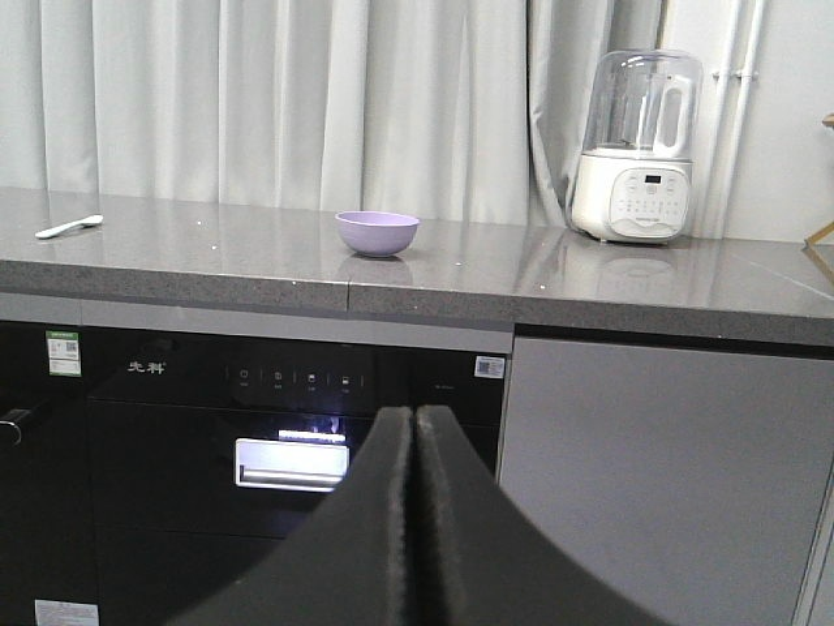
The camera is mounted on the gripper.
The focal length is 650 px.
Operator: If the white blender at (635, 162) were picked up and set down at the small lavender plastic bowl at (374, 234), which way would it have moved across the image: left or right? Return JSON.
Robot: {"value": "left"}
Operator: Robot gripper fingers open to 50 cm: is the white blender at (635, 162) narrow enough to fit between them? Return JSON.
Robot: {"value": true}
